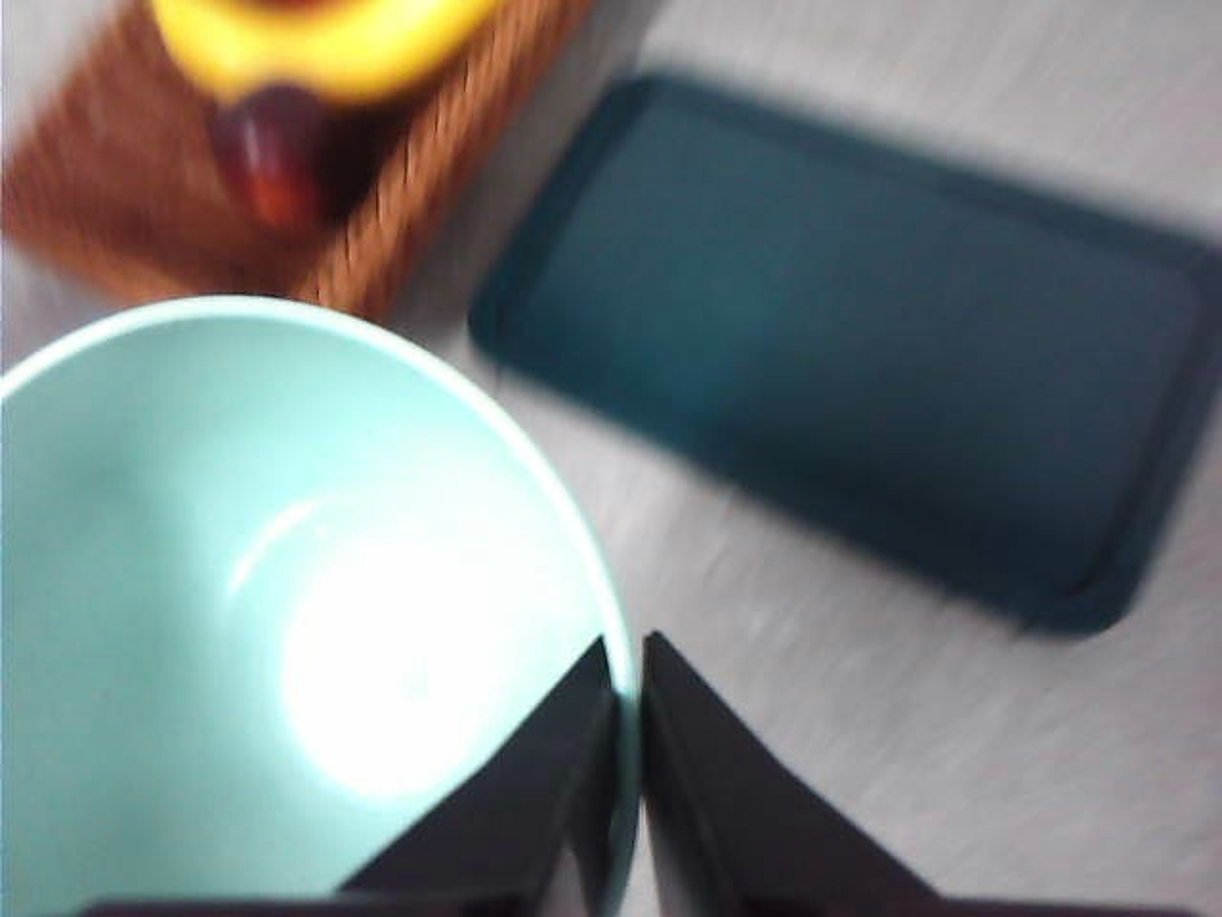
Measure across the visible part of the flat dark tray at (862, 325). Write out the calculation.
Actual span: about 26.5 cm
Edge pixels: (543, 187), (1188, 465)
Span in pixels = sqrt((1188 - 543)^2 + (465 - 187)^2) = 702 px
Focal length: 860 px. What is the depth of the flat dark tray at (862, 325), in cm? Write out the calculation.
Distance from the camera = focal length * actual span / span in pixels = 860 * 26.5 / 702 = 32.5 cm
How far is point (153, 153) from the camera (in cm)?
39.7
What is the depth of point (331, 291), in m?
0.306
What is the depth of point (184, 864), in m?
0.157
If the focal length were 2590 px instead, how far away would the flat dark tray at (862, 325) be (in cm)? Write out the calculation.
Distance from the camera = focal length * actual span / span in pixels = 2590 * 26.5 / 702 = 97.8 cm
